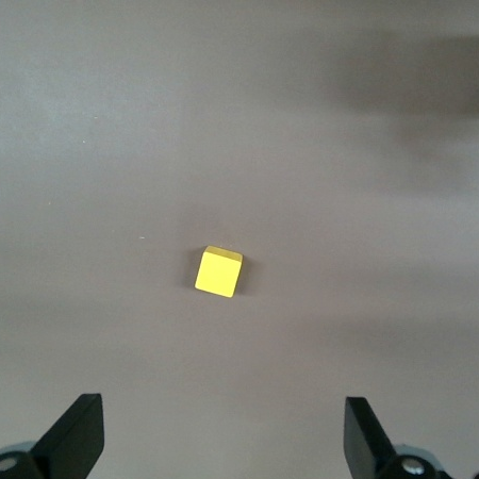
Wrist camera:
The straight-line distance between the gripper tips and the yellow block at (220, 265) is 35.9 cm.
